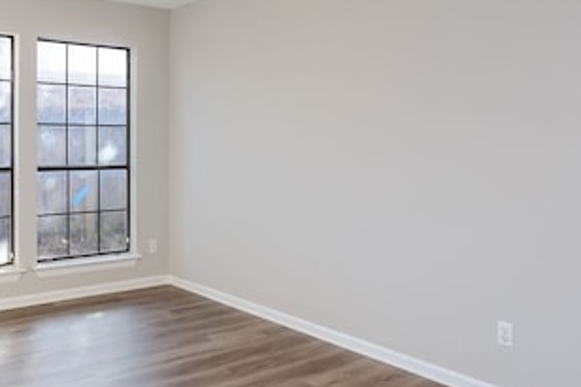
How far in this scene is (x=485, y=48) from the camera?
331 cm

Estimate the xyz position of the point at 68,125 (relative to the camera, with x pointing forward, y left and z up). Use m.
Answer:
(4.81, 1.91, 0.58)

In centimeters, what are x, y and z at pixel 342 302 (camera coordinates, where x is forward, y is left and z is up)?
(410, -31, -71)

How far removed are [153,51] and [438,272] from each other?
10.4 ft

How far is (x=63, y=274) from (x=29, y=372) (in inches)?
63.9

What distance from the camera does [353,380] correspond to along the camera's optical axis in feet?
11.6

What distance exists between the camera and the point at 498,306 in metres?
3.36

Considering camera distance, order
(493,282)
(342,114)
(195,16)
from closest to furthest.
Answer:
(493,282) → (342,114) → (195,16)

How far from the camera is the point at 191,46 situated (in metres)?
5.15

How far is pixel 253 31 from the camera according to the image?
4563 mm

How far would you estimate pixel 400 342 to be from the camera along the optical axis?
149 inches

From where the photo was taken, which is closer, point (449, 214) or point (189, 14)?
point (449, 214)

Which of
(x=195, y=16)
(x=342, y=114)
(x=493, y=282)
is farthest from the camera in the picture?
(x=195, y=16)

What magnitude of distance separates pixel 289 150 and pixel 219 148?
2.68 feet

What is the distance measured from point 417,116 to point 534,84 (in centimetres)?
65

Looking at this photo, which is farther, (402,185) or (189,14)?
(189,14)

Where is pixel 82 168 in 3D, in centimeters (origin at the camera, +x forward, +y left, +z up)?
(493, 182, 21)

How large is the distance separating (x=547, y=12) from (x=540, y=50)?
18cm

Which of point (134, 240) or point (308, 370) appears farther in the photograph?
point (134, 240)

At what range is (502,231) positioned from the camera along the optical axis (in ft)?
10.9

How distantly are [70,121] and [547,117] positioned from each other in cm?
354

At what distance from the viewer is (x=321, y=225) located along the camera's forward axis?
13.8 ft

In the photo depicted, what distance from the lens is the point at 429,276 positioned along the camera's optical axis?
3632mm
